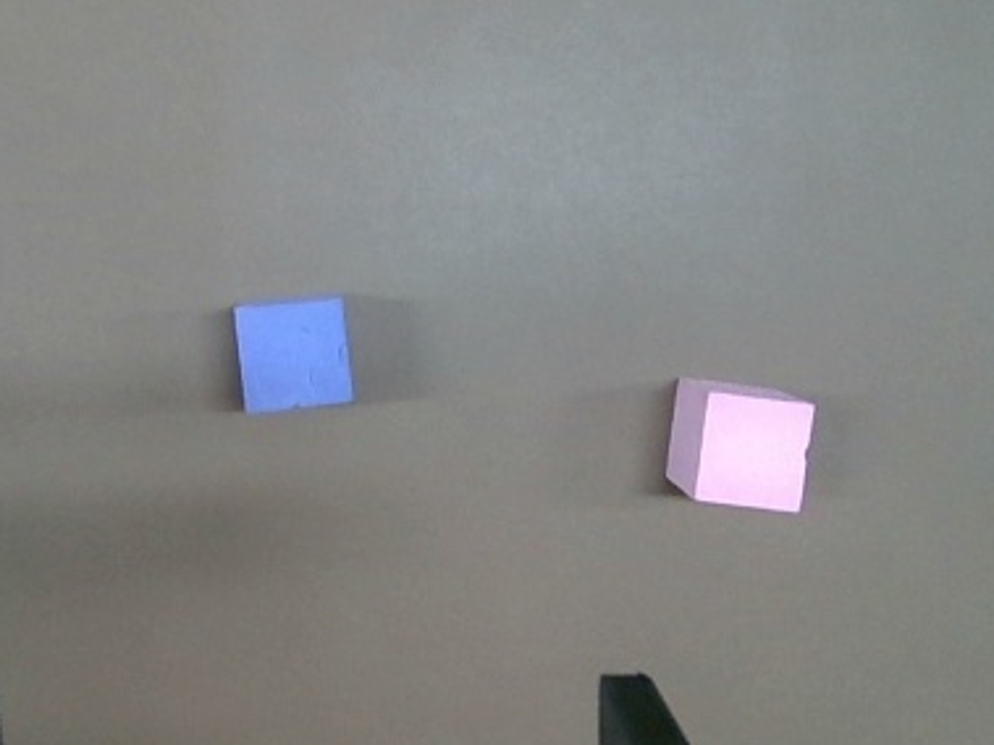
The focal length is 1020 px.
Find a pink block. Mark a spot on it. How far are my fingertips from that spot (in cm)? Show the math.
Where the fingertips would meet: pixel (304, 691), depth ≈ 16.4 cm
Pink block: pixel (746, 444), depth ≈ 56.0 cm
Ahead = object depth − fingertip depth = 56.0 − 16.4 = 39.6 cm
Right of the fingertips ≈ 21.8 cm
Down from the fingertips ≈ 0.8 cm
Straight-line distance = √(ahead² + right² + down²) = √(39.6² + 21.8² + 0.8²) = 45.2 cm
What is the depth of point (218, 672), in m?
0.633
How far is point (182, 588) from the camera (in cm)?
62.9
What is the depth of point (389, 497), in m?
0.623
